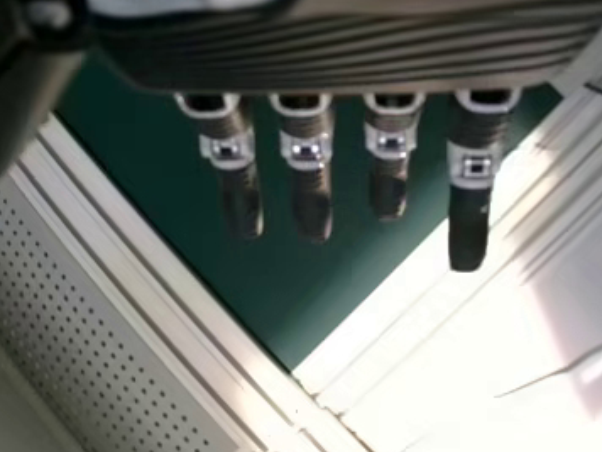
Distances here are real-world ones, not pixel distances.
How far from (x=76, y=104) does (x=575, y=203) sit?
63.8 centimetres

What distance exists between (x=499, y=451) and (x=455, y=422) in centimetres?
6.2

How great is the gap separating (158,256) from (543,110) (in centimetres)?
48.4

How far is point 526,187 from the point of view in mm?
656

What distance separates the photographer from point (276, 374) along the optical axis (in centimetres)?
74.8

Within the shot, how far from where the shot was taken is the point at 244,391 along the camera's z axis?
0.766m

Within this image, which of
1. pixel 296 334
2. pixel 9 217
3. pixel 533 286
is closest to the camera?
pixel 533 286

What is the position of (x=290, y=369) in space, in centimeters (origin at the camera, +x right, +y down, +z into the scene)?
(-1.4, 17.5, 76.4)

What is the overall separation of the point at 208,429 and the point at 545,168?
0.525 metres

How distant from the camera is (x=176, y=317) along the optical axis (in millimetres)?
784

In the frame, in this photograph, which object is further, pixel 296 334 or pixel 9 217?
pixel 9 217

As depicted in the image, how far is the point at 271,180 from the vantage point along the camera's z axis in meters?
0.747

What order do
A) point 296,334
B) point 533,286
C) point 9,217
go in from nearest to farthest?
1. point 533,286
2. point 296,334
3. point 9,217

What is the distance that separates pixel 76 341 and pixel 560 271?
0.641 meters

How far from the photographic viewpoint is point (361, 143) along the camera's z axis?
70.6 cm

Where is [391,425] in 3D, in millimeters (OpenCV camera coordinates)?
(107, 238, 729)

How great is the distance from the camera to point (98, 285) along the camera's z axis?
0.823 metres

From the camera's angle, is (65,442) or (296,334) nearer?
(296,334)

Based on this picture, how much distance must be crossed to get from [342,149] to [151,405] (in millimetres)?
427

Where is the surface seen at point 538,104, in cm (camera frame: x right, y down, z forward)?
(25.1, -13.2, 64.3)

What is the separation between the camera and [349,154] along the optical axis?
713 mm

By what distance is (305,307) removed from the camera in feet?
2.467

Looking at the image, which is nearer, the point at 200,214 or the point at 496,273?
the point at 496,273
